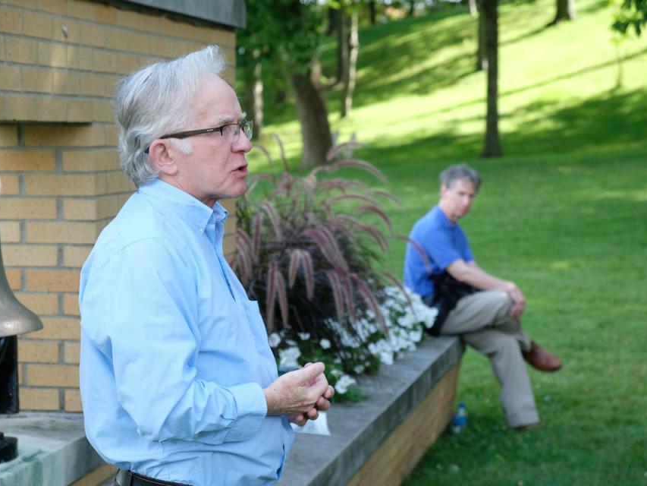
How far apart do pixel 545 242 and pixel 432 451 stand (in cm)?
810

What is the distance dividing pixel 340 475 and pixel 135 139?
2259 millimetres

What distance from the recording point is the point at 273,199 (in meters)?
6.01

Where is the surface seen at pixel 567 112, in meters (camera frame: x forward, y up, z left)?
(27.93, 3.77, -7.03)

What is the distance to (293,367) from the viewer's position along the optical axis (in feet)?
9.48

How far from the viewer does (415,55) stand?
39.5m

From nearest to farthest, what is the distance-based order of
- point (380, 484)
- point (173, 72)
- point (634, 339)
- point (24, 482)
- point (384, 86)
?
point (173, 72)
point (24, 482)
point (380, 484)
point (634, 339)
point (384, 86)

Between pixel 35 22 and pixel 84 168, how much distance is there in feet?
1.90

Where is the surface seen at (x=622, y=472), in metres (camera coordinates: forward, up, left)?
(5.45, -1.29, -1.68)

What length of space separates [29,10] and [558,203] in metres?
14.5

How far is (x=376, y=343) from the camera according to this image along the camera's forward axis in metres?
5.72

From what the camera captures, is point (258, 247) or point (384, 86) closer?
point (258, 247)

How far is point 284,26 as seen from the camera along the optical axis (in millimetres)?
23228

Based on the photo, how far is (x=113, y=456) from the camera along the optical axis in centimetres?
223

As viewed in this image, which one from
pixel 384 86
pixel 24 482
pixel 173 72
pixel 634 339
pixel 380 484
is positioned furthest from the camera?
pixel 384 86

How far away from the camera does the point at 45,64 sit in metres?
3.26

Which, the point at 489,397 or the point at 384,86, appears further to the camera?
the point at 384,86

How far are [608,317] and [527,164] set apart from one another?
1297cm

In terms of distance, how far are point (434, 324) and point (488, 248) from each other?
690 centimetres

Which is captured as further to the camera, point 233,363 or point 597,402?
point 597,402

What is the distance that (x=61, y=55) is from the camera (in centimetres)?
336

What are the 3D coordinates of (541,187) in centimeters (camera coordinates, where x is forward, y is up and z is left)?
(1863, 107, -419)

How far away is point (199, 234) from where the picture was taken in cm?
227
